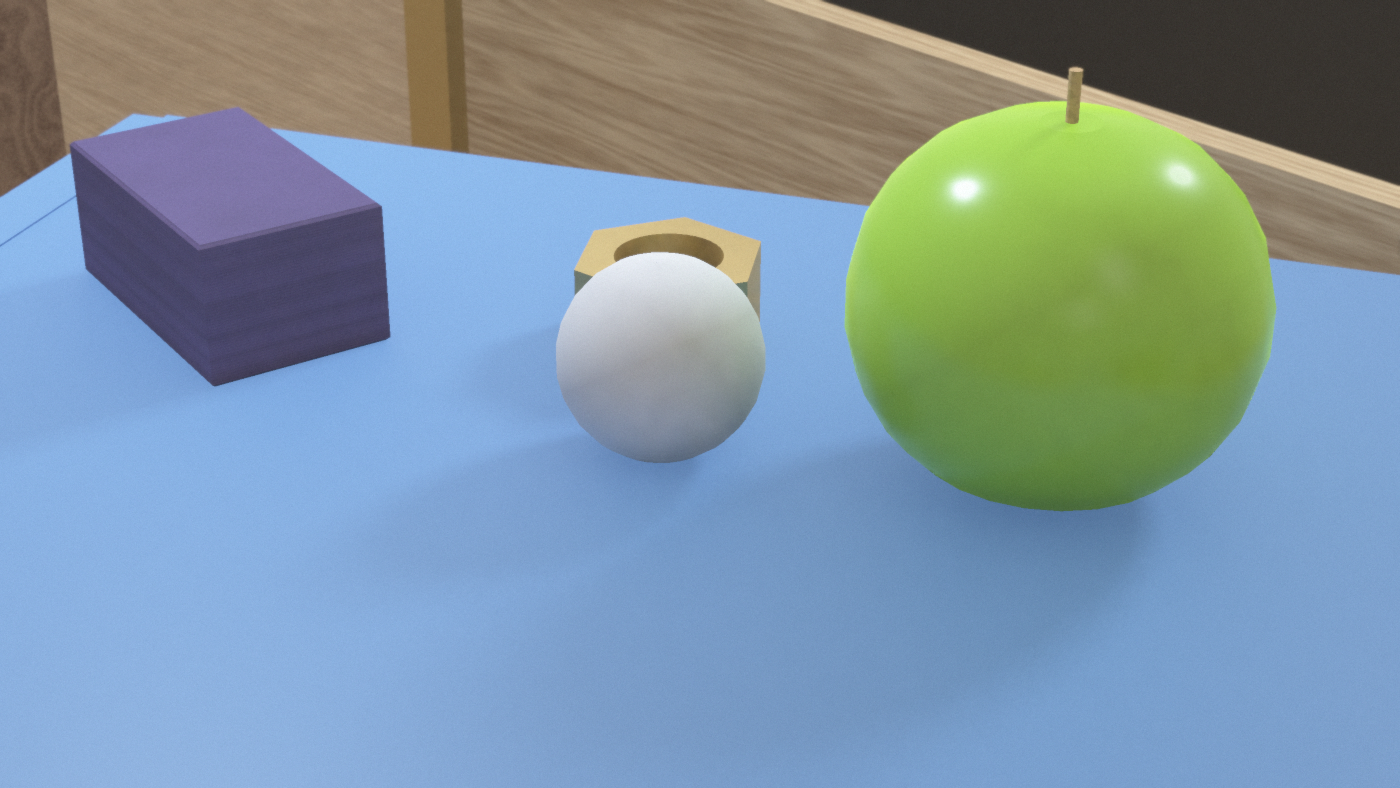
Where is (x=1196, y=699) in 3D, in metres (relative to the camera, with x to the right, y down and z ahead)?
(0.086, 0.053, 0.401)

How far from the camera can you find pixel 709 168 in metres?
1.223

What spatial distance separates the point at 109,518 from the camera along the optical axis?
455 mm

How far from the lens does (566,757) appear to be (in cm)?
38.6

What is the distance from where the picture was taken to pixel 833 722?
39.5 cm

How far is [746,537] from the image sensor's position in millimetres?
449

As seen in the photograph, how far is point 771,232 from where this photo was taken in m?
0.581

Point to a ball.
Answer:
(660,357)

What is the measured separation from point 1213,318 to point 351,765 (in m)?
0.172

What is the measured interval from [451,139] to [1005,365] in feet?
6.899

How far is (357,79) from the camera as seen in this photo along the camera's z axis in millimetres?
4747

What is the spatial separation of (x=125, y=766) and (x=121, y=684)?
0.080 feet

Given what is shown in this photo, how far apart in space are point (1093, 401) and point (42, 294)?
26.2cm

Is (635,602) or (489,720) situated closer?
(489,720)

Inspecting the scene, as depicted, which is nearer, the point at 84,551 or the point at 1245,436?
the point at 84,551

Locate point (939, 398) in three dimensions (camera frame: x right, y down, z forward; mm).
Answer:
(44, 1, 427)

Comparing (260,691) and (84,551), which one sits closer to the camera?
(260,691)

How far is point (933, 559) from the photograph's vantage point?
44.2 cm
